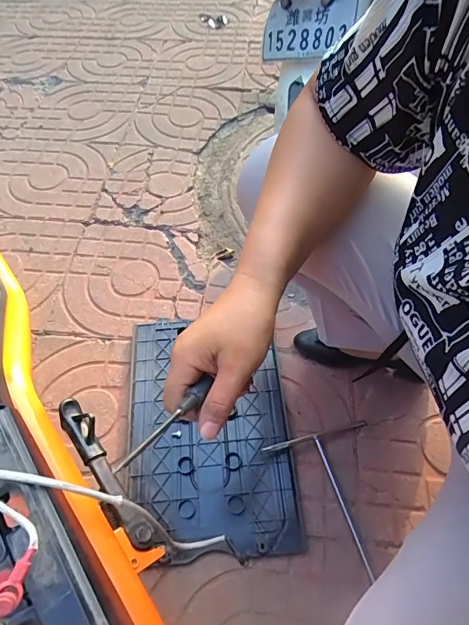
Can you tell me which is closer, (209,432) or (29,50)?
(209,432)

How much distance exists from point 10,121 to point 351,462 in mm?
1219

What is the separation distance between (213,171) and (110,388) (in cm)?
63.1

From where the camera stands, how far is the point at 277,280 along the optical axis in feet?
1.095

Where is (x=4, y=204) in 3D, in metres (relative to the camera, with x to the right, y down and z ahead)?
(-0.546, -0.256, 0.992)

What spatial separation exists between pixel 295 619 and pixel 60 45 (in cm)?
161.9

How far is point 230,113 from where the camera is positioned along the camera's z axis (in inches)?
45.99

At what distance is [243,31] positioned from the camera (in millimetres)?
1353

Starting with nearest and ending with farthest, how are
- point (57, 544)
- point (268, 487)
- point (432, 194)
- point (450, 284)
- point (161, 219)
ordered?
point (450, 284) → point (432, 194) → point (57, 544) → point (268, 487) → point (161, 219)

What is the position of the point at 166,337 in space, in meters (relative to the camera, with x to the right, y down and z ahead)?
(-0.127, 0.047, 0.781)

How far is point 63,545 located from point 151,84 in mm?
1254

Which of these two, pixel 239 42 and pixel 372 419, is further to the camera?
pixel 239 42

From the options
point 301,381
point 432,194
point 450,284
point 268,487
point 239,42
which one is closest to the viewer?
point 450,284

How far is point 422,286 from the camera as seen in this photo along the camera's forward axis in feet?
0.913

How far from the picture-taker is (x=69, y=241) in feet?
3.032

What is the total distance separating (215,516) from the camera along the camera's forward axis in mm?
609

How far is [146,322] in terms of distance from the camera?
2.654 ft

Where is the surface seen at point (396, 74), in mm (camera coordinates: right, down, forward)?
(106, -155, 273)

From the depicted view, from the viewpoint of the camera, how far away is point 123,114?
1171 mm

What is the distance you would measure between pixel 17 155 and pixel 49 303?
1.625ft

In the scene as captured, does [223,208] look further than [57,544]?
Yes

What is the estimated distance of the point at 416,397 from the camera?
0.719m

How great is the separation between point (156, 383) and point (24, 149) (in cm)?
77.5
